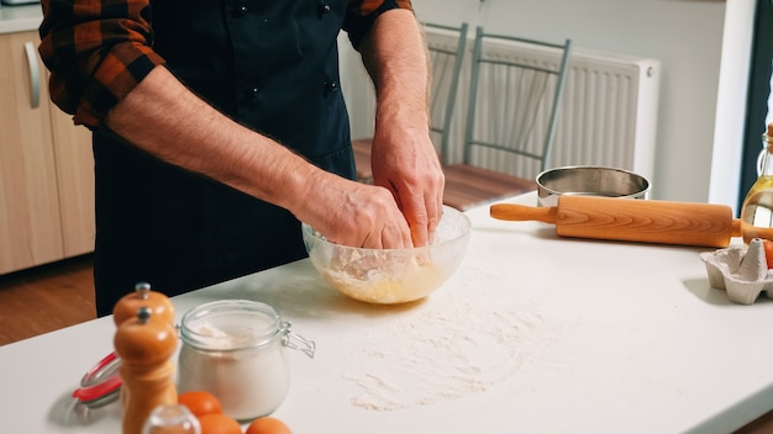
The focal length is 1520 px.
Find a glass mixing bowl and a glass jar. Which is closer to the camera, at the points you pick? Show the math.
Glass mixing bowl: at (392, 263), depth ~ 197.1 cm
Glass jar: at (237, 355), depth ~ 167.1 cm
Comparison: 167.1 < 197.1
Answer: glass jar
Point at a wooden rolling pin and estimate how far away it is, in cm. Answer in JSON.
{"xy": [631, 221], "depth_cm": 220.6}
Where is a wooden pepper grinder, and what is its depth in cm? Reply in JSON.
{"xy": [143, 301], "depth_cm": 149.6}
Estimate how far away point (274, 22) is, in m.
2.222
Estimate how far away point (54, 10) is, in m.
1.957
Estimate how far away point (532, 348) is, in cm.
189.2
